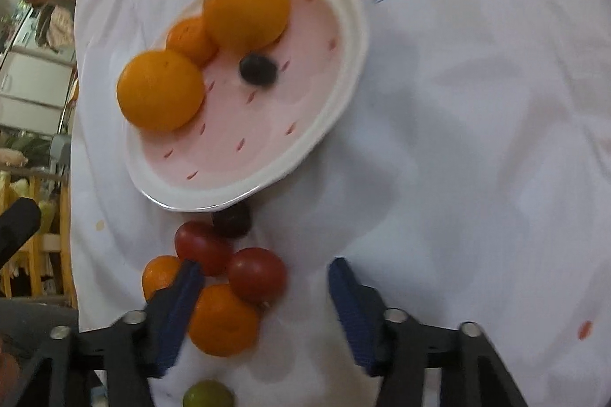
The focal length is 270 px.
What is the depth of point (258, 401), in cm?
12.8
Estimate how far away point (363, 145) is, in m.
0.125
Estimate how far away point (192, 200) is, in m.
0.149
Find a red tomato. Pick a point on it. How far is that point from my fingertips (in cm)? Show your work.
Where the fingertips would meet: pixel (267, 270), depth ≈ 12.9 cm
Red tomato: pixel (257, 275), depth ≈ 13.3 cm
Forward = object depth - fingertip depth = 13.3 - 12.9 = 0.4 cm
Right of the fingertips ≈ -0.5 cm
Down from the fingertips ≈ 0.3 cm
Distance = sqrt(forward^2 + right^2 + down^2) = sqrt(0.4^2 + (-0.5)^2 + 0.3^2) = 0.7 cm
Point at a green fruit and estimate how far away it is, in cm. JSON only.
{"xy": [208, 400], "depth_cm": 13.2}
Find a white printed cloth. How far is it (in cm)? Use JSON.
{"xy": [470, 179], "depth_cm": 8.9}
